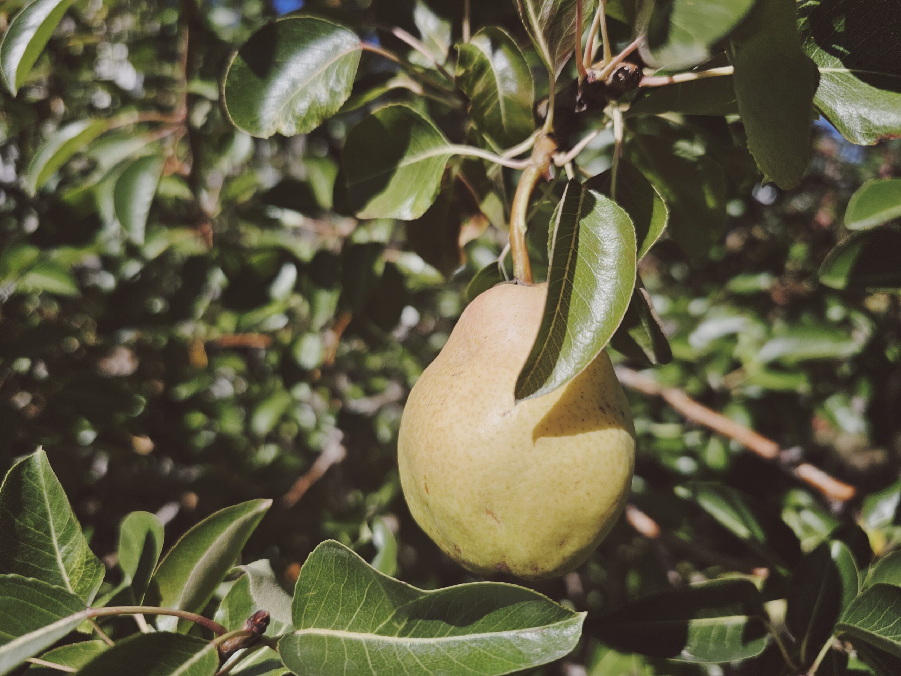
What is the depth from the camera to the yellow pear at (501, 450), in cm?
24.4
